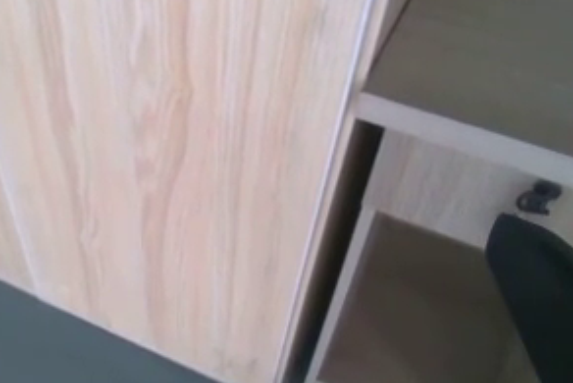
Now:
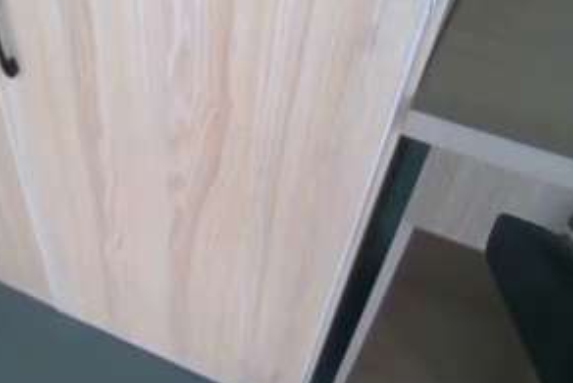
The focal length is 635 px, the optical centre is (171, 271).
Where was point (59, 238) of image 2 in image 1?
[38, 227]
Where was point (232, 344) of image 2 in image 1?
[207, 331]
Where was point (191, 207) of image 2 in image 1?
[160, 193]
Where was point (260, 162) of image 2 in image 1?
[223, 146]
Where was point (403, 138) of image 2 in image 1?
[358, 121]
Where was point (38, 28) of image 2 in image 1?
[6, 16]
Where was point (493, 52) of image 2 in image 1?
[447, 37]
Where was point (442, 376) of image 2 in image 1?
[417, 364]
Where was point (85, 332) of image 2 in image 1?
[68, 323]
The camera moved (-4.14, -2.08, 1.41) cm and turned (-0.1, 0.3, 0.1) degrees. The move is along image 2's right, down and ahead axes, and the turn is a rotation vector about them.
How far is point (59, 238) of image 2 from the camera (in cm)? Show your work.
In image 1: (38, 227)
Lens distortion: small
Corrected for the turn = (38, 227) rotated by (0.1, -0.3, -0.1) degrees = (34, 226)
Parallax in x = 34 - 59 = -25 px
Pixels from centre = 34 - 171 = -137 px
Depth = (focal length * move right - pixels from centre * move ahead) / parallax = (635 * (-4.14) - (-137) * 1.41) / (-25) = (-2628.9 - (-193.17)) / (-25) = -2435.73 / (-25) = 97.4 cm
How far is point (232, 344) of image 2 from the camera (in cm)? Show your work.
In image 1: (207, 331)
Lens distortion: small
Corrected for the turn = (207, 331) rotated by (0.1, -0.3, -0.1) degrees = (204, 330)
Parallax in x = 204 - 232 = -28 px
Pixels from centre = 204 - 171 = 33 px
Depth = (focal length * move right - pixels from centre * move ahead) / parallax = (635 * (-4.14) - 33 * 1.41) / (-28) = (-2628.9 - 46.53) / (-28) = -2675.43 / (-28) = 95.6 cm
